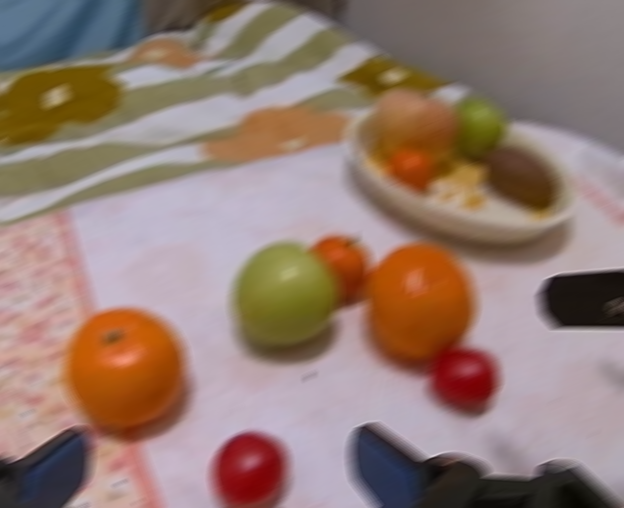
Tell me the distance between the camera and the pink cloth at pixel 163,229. About 34.3 cm
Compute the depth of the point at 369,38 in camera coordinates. About 148.1 cm
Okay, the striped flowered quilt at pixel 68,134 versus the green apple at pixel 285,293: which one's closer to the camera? The green apple
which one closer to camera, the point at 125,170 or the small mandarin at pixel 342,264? The small mandarin at pixel 342,264
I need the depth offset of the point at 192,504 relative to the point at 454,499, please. About 11.2 cm
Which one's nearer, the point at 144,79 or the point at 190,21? The point at 144,79
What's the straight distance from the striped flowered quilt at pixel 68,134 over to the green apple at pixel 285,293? About 72.0 cm
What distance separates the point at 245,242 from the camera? About 33.9 cm
